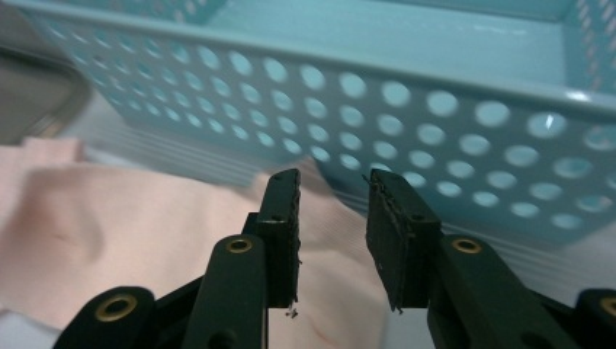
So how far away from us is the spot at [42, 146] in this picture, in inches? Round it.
7 inches

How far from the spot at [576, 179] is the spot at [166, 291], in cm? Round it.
16 centimetres

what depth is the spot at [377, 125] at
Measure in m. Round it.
0.12 metres

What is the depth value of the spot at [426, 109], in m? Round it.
0.11 metres

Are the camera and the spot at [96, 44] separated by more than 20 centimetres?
no

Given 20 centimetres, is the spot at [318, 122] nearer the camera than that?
yes

